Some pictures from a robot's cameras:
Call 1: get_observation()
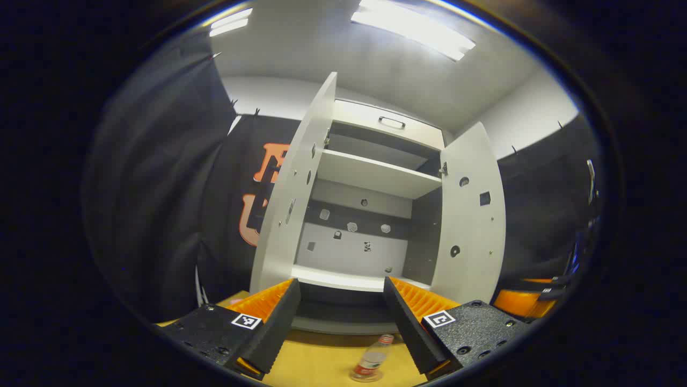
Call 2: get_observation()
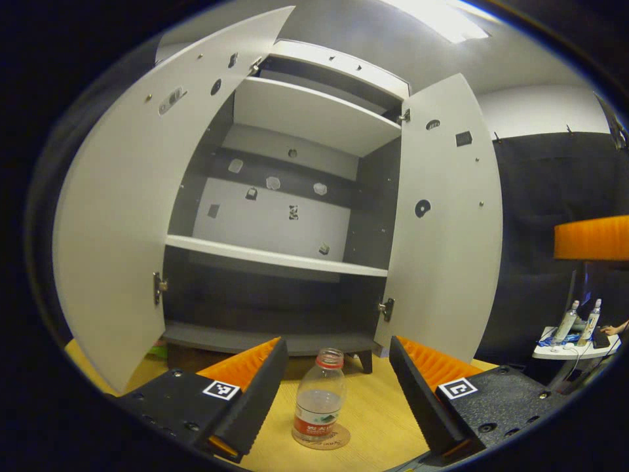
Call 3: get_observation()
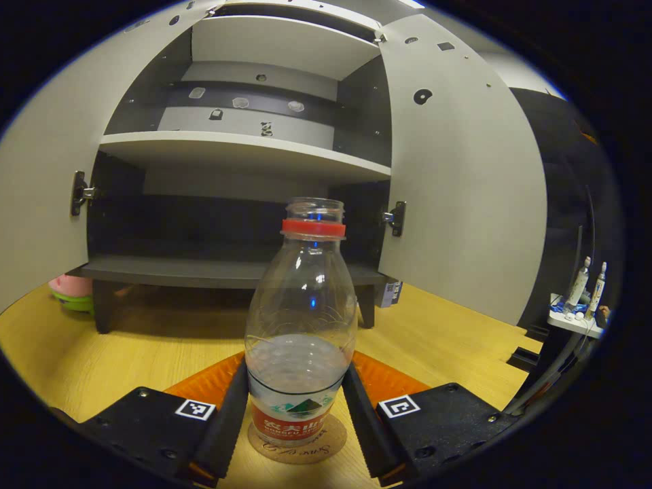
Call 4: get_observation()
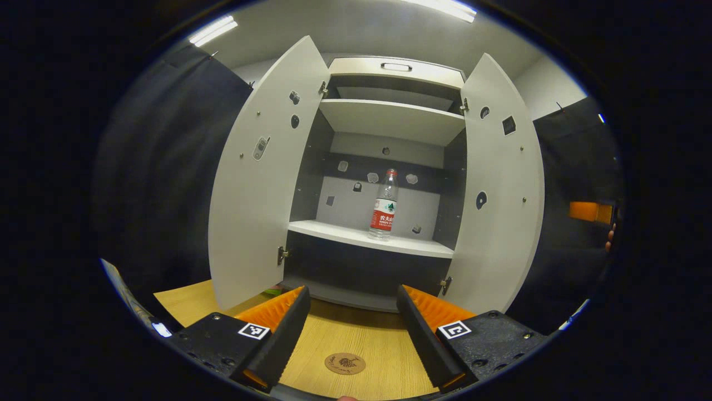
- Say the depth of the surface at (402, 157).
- ~688mm.
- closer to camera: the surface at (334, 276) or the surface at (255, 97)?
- The surface at (255, 97).
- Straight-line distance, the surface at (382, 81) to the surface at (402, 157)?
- ~356mm.
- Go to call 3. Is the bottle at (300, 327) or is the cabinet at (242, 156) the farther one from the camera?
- The cabinet.
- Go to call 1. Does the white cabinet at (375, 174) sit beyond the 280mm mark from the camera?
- Yes.
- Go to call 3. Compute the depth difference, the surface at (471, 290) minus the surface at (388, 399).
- ~143mm.
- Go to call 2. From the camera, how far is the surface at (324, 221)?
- ~696mm.
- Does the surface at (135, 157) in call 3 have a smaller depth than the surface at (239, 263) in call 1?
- Yes.
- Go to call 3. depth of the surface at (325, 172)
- ~377mm.
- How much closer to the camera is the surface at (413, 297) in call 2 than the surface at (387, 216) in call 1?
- 439mm.
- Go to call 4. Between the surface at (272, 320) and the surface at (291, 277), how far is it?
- ~486mm.
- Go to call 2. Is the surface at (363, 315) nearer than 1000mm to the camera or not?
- Yes.
